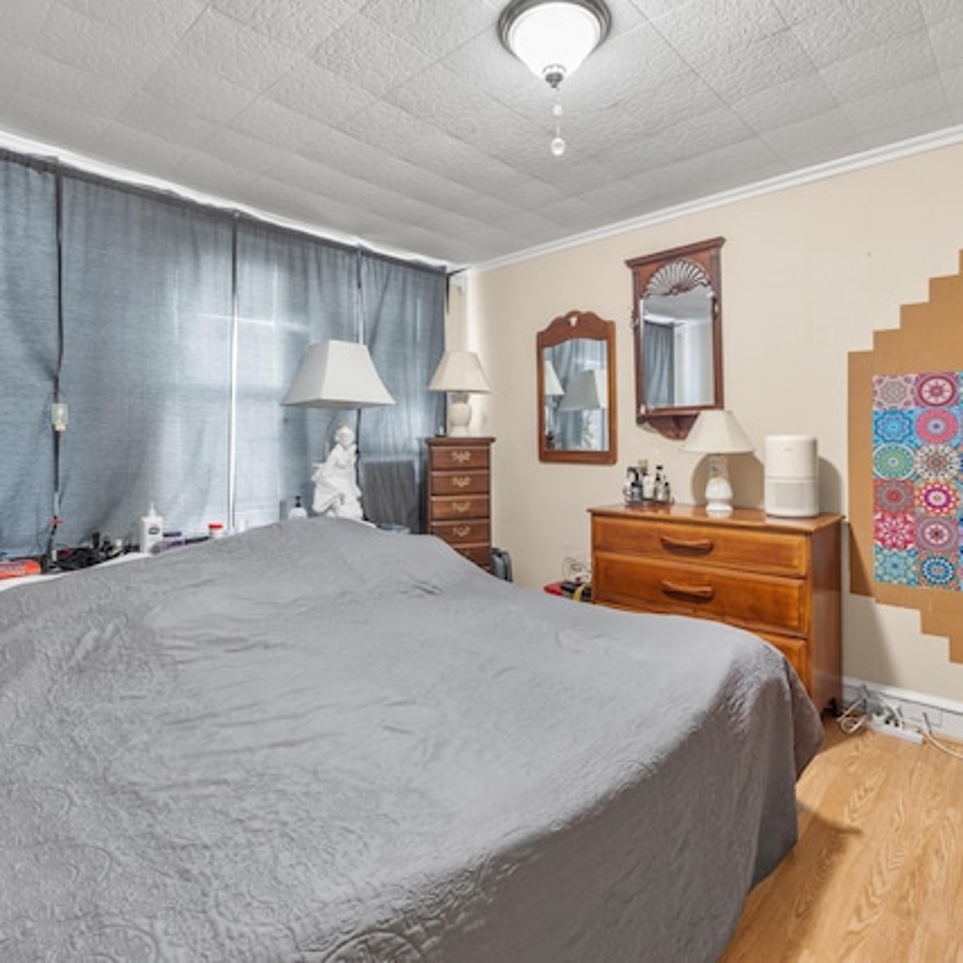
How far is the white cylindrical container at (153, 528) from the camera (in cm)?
252.3
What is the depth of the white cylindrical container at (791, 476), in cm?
268.0
